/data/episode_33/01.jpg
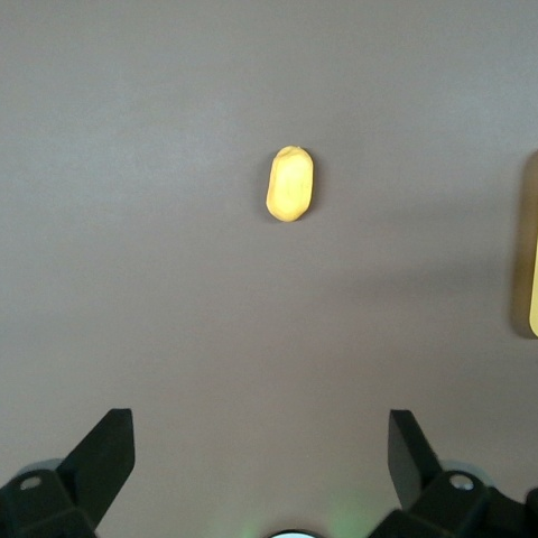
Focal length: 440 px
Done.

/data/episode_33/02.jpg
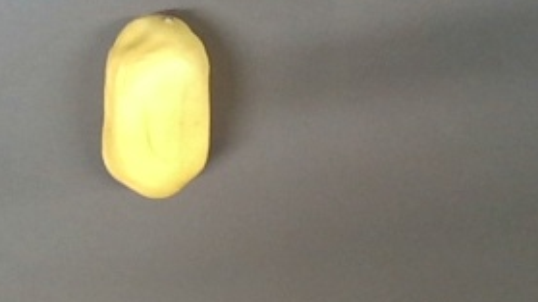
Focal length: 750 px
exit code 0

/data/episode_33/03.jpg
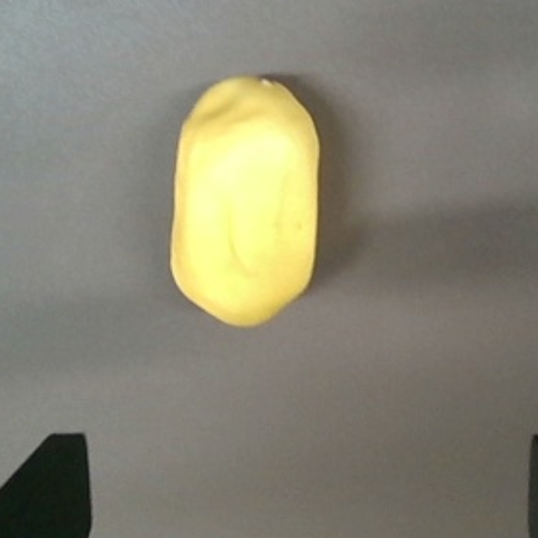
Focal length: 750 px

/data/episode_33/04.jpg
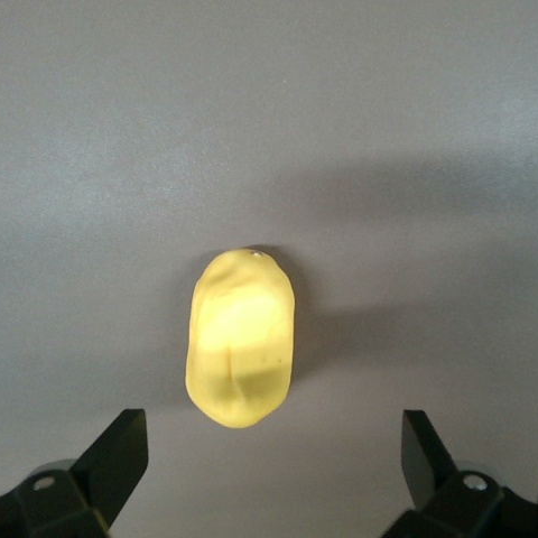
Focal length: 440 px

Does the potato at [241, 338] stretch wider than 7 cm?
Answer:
no
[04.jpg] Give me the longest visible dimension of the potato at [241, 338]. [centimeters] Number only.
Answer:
8.4
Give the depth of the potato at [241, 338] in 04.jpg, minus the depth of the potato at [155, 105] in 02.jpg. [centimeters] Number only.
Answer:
-15.3
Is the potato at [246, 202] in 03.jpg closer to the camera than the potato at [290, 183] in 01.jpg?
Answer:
yes
